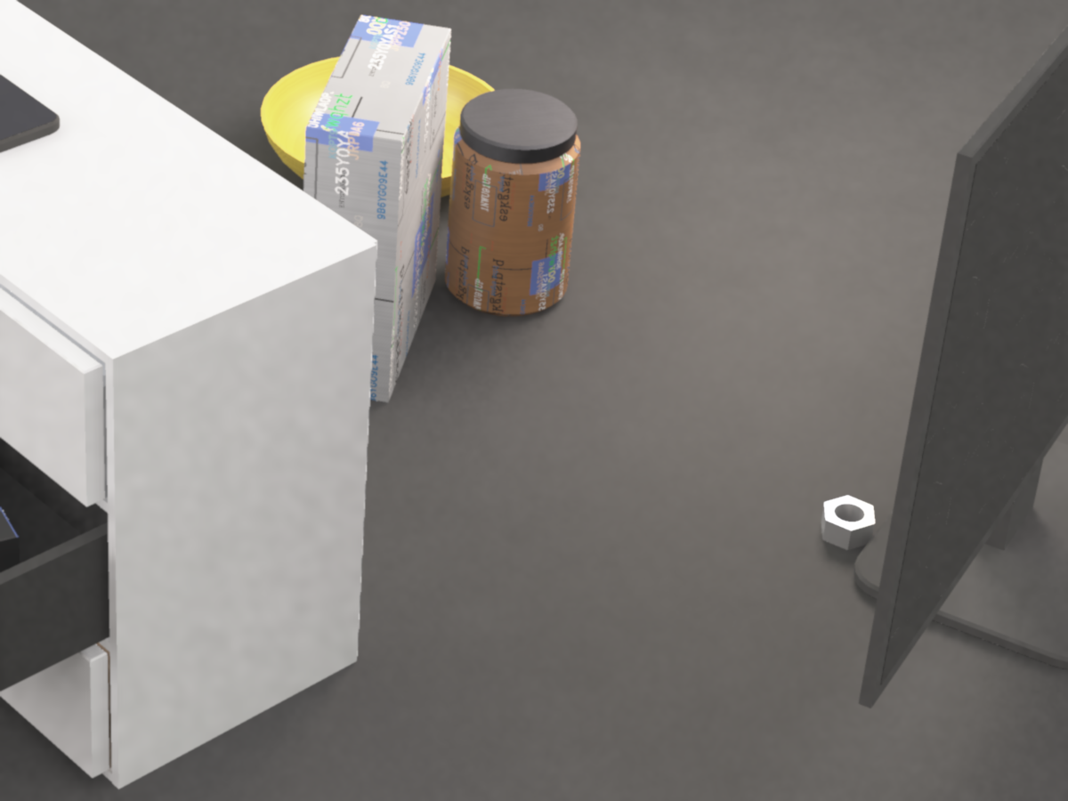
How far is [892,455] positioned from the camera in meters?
2.039

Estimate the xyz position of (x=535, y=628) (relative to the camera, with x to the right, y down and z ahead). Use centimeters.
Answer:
(0.1, 14.3, 186.3)

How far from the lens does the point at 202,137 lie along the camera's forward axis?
5.675 feet

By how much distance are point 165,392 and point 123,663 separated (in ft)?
0.580

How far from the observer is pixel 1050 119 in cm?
161.2

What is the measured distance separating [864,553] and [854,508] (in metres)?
0.042

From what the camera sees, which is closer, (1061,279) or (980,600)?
(1061,279)

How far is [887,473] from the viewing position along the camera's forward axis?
6.635 ft

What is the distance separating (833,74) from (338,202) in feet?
2.121

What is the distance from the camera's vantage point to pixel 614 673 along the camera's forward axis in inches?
72.22

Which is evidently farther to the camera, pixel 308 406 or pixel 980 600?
pixel 980 600

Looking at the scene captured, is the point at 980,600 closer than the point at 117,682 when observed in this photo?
No

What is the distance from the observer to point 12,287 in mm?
1597

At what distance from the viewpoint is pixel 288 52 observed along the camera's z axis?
2.431m

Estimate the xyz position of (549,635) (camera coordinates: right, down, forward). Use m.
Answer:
(0.010, 0.146, 1.859)

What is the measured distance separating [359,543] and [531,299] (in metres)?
0.407

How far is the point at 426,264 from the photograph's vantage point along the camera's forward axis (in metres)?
2.118
